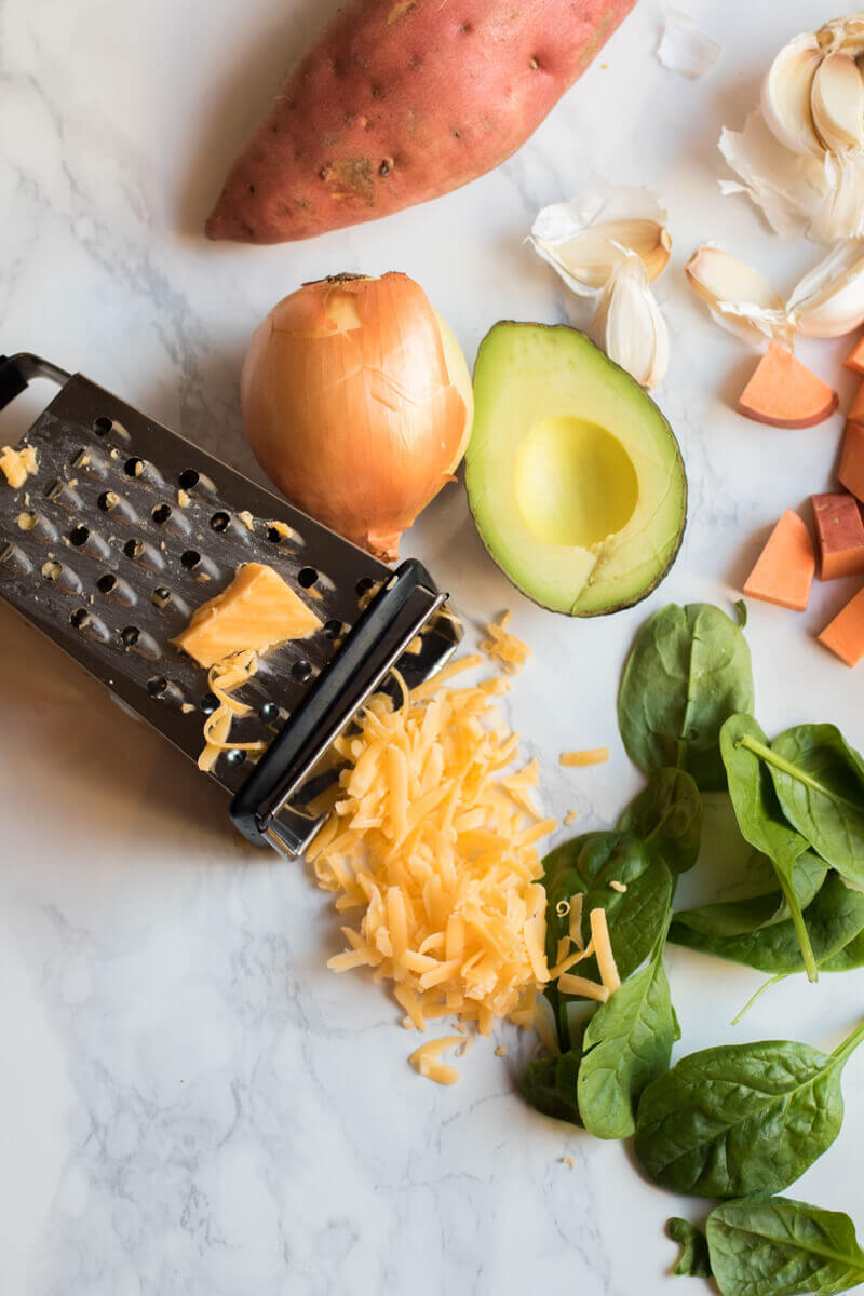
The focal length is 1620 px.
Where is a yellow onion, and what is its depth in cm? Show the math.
Position in the image: (358, 403)
Endpoints: (339, 277), (381, 556)
Apparent size = √((381 − 339)² + (556 − 277)²) = 282 px
True size ≈ 9.3 cm
Depth = focal length × true size / apparent size = 1620 × 9.3 / 282 = 53.4 cm
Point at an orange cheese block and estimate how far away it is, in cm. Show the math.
Position in the image: (246, 617)
Endpoints: (175, 643), (298, 597)
Apparent size = √((298 − 175)² + (643 − 597)²) = 131 px
True size ≈ 4.1 cm
Depth = focal length × true size / apparent size = 1620 × 4.1 / 131 = 50.7 cm
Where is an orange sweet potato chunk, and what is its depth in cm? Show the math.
Position in the image: (786, 391)
Endpoints: (751, 380), (863, 419)
Apparent size = √((863 − 751)² + (419 − 380)²) = 119 px
True size ≈ 4.4 cm
Depth = focal length × true size / apparent size = 1620 × 4.4 / 119 = 59.9 cm
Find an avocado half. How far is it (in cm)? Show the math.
Position in the image: (571, 471)
Endpoints: (509, 320), (618, 608)
Apparent size = √((618 − 509)² + (608 − 320)²) = 308 px
True size ≈ 10.5 cm
Depth = focal length × true size / apparent size = 1620 × 10.5 / 308 = 55.2 cm
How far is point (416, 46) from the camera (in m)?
0.548
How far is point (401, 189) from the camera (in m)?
0.572
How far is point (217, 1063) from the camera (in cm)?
56.5
